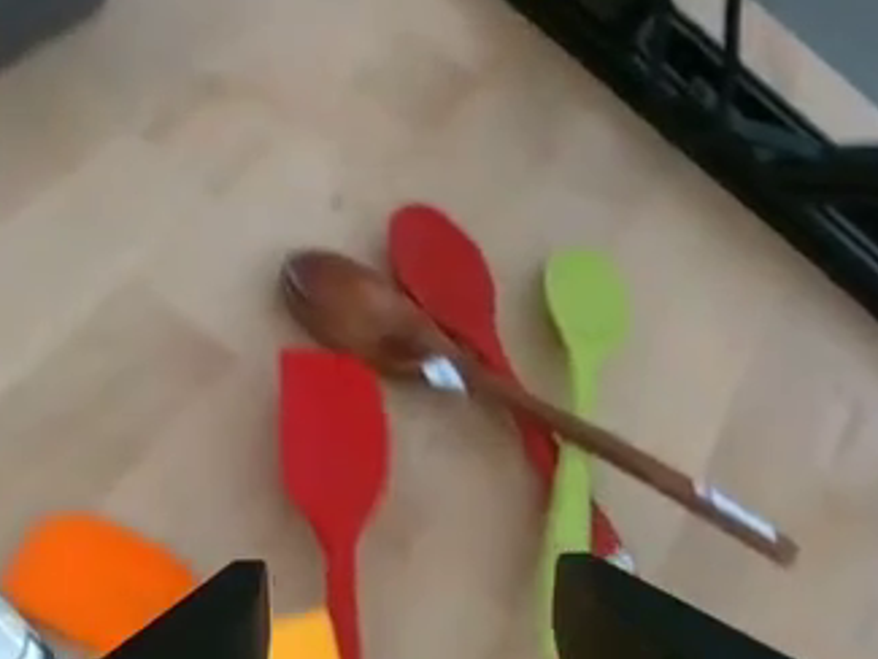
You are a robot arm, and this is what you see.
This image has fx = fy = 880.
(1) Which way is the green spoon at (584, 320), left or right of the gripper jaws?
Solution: I'd say right.
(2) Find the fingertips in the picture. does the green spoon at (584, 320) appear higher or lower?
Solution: In the picture, the green spoon at (584, 320) appears higher than the fingertips.
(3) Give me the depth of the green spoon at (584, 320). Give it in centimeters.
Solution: Looks like 37.5 cm.
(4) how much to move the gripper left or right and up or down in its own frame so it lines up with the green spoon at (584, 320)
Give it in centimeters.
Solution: The sideways and vertical offset from the gripper's axis to the green spoon at (584, 320) is 10.1 cm right and 2.7 cm down.
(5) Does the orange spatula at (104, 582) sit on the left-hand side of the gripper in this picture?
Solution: yes
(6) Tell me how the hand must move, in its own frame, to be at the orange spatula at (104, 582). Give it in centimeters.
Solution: Go 7.7 cm left, 7.7 cm down and 13.7 cm forward.
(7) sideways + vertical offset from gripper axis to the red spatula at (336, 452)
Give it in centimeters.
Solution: The in-plane displacement from the gripper axis to the red spatula at (336, 452) amounts to 0.6 cm left and 5.1 cm down.
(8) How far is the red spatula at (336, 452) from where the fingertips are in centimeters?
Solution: Looks like 18.5 cm.
